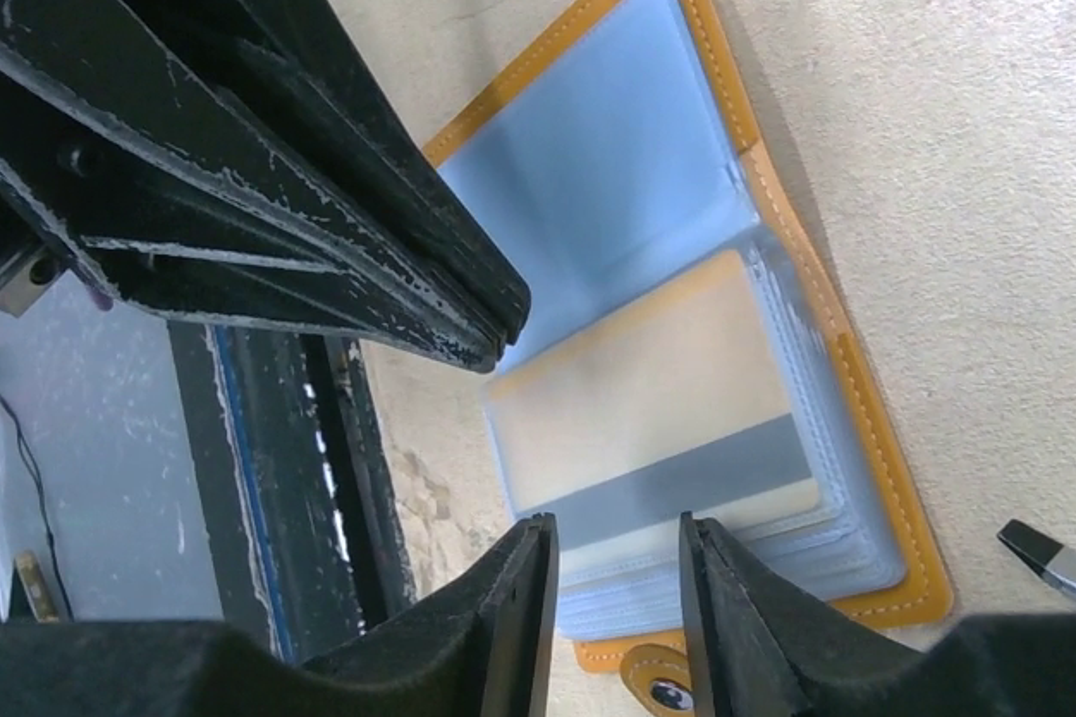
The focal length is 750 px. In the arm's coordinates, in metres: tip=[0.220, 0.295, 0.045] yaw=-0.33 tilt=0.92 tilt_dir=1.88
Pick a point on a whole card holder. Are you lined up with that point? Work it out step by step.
Whole card holder: pixel (602, 162)
Spot straight below the gripper: (671, 484)
Error right in the image ≈ -0.025 m
Error up in the image ≈ 0.072 m
Image right, in the arm's axes = (cos(yaw), sin(yaw)) = (cos(-0.33), sin(-0.33)) = (0.946, -0.324)
Image up, in the arm's axes = (-sin(yaw), cos(yaw)) = (0.324, 0.946)
Move = error right × image right + error up × image up = -0.025 × (0.946, -0.324) + 0.072 × (0.324, 0.946) = (0.000, 0.076) m
Target = tip + move = (0.220, 0.295) + (0.000, 0.076) = (0.220, 0.371) m
Distance to move = √(0.000² + 0.076²) = 0.076 m
Lined up (within 0.02 m)? 0.076 ≥ 0.02, so no
